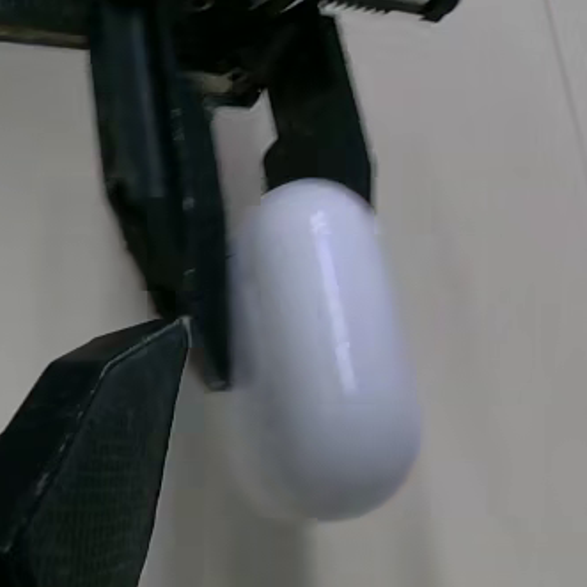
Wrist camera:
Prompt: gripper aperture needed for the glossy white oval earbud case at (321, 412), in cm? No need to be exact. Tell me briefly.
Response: The true width of the glossy white oval earbud case at (321, 412) is 3 centimetres.

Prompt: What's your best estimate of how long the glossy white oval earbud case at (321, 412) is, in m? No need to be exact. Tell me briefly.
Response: The estimated length of the glossy white oval earbud case at (321, 412) is 0.05 metres.

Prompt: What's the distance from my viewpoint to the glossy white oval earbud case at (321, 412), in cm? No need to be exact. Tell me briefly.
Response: The glossy white oval earbud case at (321, 412) is at a depth of 10 centimetres.

